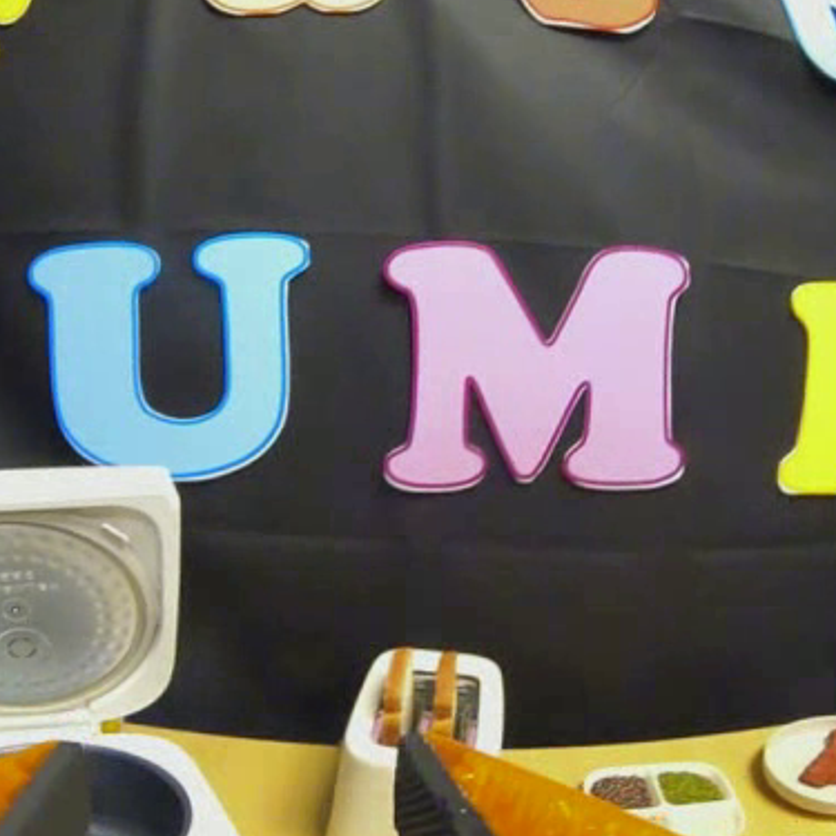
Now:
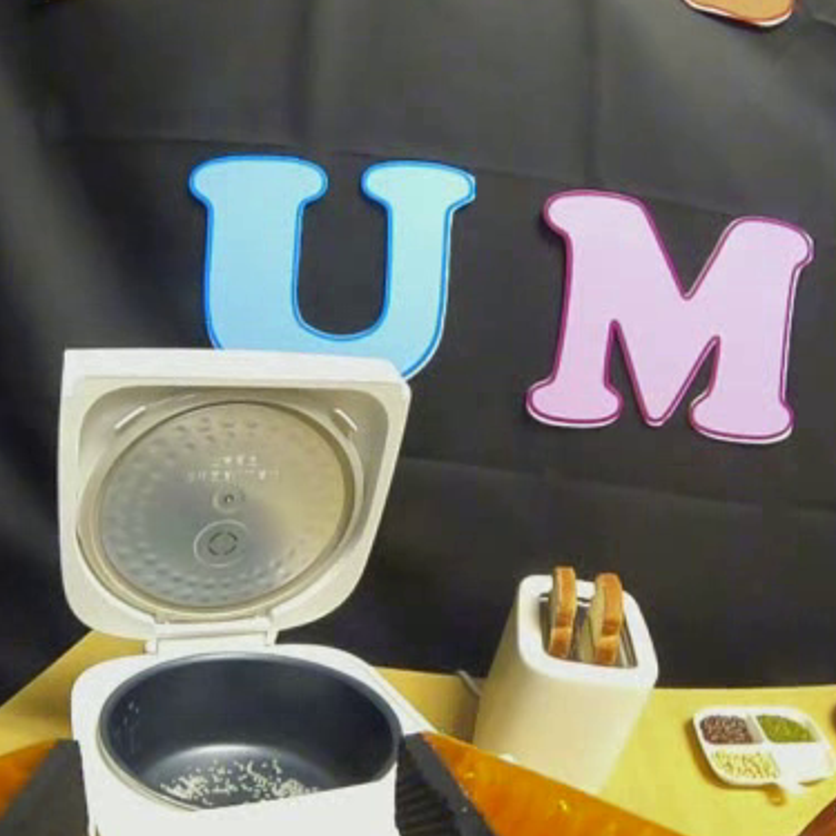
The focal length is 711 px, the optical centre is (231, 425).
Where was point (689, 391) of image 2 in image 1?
[561, 441]
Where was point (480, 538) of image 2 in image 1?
[351, 609]
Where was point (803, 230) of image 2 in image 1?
[678, 254]
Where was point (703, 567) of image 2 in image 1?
[594, 620]
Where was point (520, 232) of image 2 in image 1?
[361, 295]
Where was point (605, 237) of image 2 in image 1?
[452, 290]
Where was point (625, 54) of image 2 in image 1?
[468, 86]
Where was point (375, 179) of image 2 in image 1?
[207, 255]
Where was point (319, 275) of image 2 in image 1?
[160, 360]
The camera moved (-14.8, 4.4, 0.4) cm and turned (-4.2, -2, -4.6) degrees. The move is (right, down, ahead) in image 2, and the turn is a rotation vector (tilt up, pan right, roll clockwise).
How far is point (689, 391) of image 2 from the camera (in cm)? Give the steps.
In image 1: (561, 441)
Lens distortion: too large to triangulate
Depth by eye ≈ 72.1 cm
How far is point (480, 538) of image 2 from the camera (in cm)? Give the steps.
In image 1: (351, 609)
Lens distortion: too large to triangulate
Depth by eye ≈ 80.5 cm
